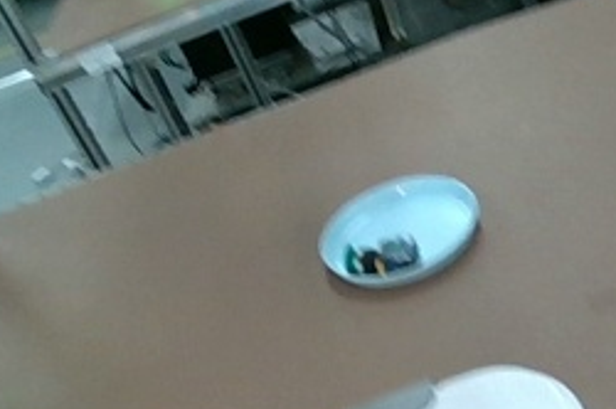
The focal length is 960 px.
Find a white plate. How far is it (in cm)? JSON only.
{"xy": [425, 210], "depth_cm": 109.5}
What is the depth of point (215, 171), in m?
1.39
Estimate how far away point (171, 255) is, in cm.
124.6
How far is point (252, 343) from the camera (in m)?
1.04
